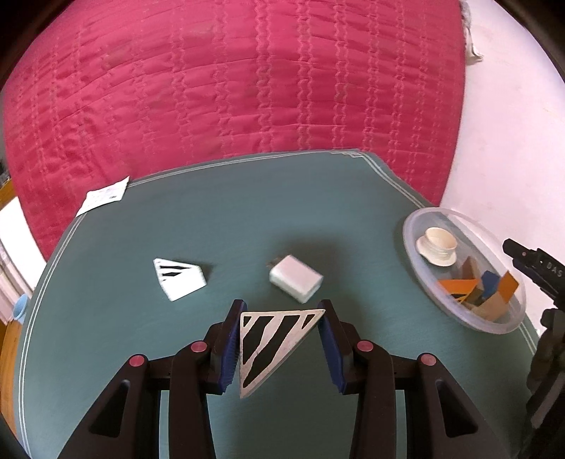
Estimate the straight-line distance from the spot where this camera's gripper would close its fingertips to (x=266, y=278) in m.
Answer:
0.101

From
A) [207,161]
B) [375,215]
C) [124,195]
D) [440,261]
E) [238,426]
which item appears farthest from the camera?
[207,161]

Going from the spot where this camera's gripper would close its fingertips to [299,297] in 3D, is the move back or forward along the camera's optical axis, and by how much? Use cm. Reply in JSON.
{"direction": "forward", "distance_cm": 7.0}

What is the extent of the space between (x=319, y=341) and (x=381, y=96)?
0.637m

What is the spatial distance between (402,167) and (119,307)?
80.8 cm

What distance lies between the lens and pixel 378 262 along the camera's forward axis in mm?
244

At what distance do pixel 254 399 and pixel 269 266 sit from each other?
14.1 centimetres

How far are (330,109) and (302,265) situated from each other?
47.3 cm

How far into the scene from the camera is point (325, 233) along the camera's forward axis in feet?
0.929

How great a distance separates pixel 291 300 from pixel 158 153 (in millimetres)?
487

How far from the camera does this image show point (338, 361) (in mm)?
77

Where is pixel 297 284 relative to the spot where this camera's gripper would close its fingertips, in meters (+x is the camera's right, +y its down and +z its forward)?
(0.012, -0.001, 0.068)

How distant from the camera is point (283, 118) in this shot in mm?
474

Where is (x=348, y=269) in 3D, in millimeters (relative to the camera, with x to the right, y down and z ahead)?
(72, 24, 238)

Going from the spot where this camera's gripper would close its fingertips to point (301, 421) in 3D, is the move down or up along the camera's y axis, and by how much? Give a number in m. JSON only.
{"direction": "down", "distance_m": 0.096}

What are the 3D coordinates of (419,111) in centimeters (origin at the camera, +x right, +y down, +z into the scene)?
(43.7, -44.1, 50.1)

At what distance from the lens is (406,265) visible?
0.240m

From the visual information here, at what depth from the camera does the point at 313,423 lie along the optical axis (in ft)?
0.405

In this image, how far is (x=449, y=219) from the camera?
283 millimetres

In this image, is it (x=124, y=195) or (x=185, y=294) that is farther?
(x=124, y=195)

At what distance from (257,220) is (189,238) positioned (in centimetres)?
9.8

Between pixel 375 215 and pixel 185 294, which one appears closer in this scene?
pixel 185 294

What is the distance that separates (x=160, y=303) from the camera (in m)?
0.201

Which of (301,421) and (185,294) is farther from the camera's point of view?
(185,294)

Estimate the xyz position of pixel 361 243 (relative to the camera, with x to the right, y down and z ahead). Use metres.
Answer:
(0.100, -0.006, 0.270)

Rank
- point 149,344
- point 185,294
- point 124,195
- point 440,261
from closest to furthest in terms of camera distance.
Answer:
point 149,344, point 185,294, point 440,261, point 124,195

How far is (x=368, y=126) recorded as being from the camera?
0.524m
